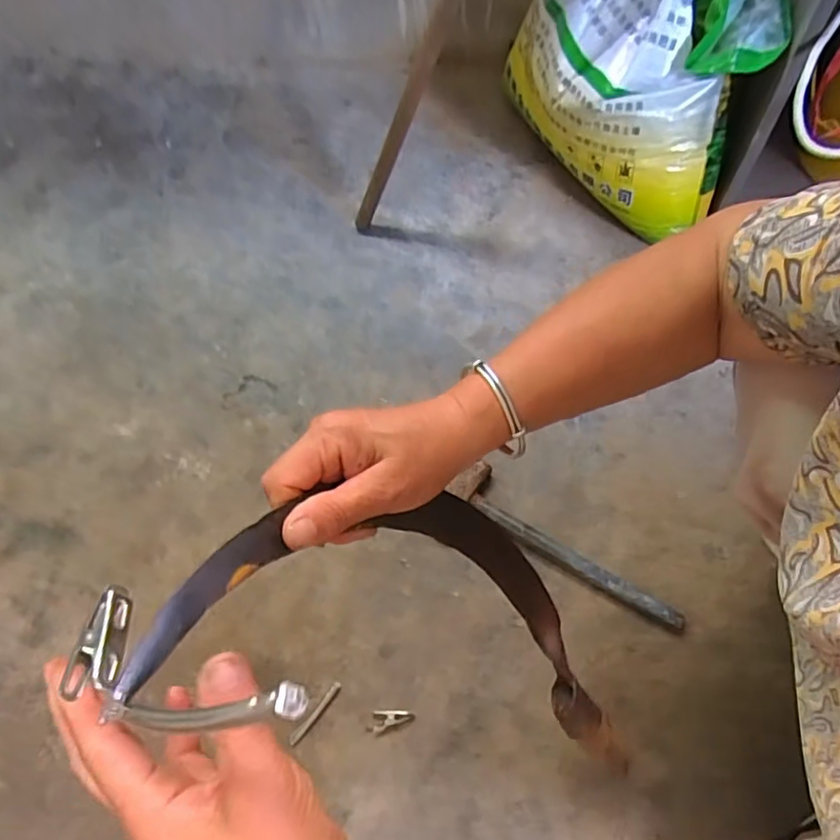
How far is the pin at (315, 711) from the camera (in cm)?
64.5
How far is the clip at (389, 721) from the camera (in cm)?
64.1
